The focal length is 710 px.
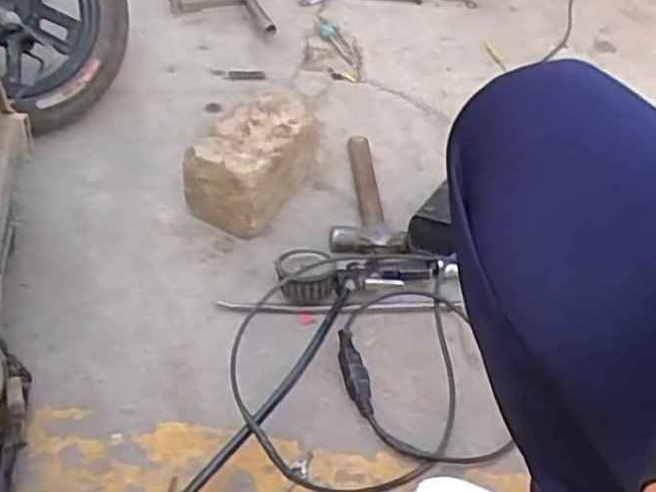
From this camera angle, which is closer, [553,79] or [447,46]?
[553,79]

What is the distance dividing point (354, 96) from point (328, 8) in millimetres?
263

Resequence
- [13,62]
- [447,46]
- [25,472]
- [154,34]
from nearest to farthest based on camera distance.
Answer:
[25,472], [13,62], [154,34], [447,46]

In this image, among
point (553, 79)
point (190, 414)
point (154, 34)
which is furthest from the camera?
point (154, 34)

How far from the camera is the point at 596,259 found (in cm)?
41.2

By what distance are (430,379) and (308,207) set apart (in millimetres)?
302

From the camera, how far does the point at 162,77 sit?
111.5 cm

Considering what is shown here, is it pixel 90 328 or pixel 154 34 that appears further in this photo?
pixel 154 34

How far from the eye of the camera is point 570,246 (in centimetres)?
41.9

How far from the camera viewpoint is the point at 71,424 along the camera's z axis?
0.70 meters

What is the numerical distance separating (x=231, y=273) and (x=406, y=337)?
0.747 ft

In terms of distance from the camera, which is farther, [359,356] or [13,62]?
[13,62]

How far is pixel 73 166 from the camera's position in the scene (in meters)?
0.95

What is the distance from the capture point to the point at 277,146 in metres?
0.90

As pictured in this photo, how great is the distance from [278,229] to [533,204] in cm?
55.3

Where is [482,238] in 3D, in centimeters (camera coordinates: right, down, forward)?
(9.2, -0.5, 43.0)

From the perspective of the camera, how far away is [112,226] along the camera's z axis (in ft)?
2.99

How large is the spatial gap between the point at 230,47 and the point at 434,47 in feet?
1.30

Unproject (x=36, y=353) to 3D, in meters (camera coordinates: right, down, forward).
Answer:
(-0.310, 0.115, 0.747)

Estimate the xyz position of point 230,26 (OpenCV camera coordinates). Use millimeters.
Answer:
(-171, -384, 1239)

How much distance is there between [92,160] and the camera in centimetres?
97.1

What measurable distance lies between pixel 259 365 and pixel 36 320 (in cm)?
25.2

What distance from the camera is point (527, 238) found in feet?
1.40
